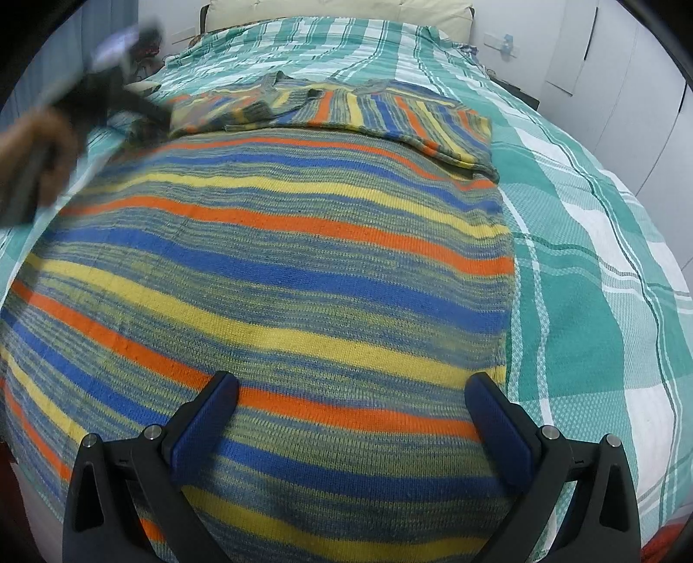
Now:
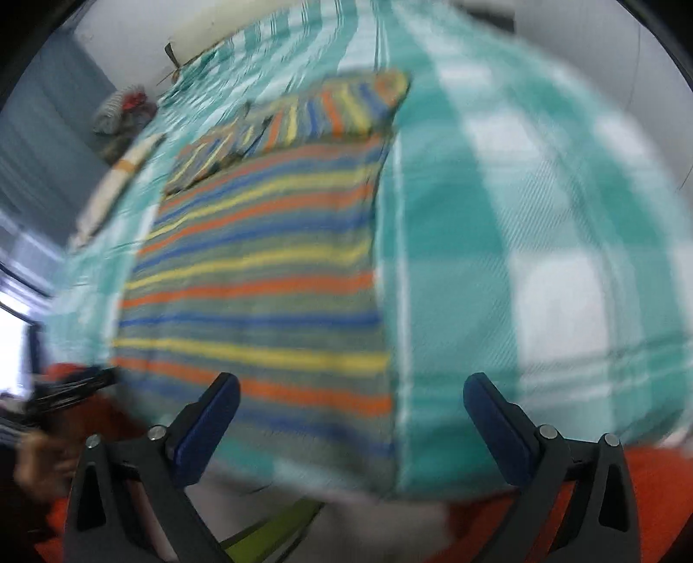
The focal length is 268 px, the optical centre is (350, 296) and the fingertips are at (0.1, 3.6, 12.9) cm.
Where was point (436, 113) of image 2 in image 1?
[537, 182]
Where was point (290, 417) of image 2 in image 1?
out of view
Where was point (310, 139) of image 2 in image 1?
[388, 139]
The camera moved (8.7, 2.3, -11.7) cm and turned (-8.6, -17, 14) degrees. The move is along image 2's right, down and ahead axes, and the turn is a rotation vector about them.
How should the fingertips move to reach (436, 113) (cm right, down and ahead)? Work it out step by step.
Same point in image 1: (537, 182)
Lens distortion: too large to triangulate
Depth ≈ 22.5 cm
Right of the camera ≈ 9.1 cm
Down from the camera ≈ -19.5 cm
From the fingertips = (right, down, depth) - fingertips = (9.1, -19.5, 22.5) - (0.1, 3.6, 12.9) = (9.0, -23.1, 9.6) cm
Between the fingers? no
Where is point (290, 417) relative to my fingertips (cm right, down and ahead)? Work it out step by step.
Same point in image 1: out of view, so can't triangulate
Depth ≈ 16.0 cm
Right of the camera ≈ -3.9 cm
Down from the camera ≈ 7.9 cm
From the fingertips = (right, down, depth) - fingertips = (-3.9, 7.9, 16.0) - (0.1, 3.6, 12.9) = (-4.0, 4.3, 3.1) cm
Between the fingers? no
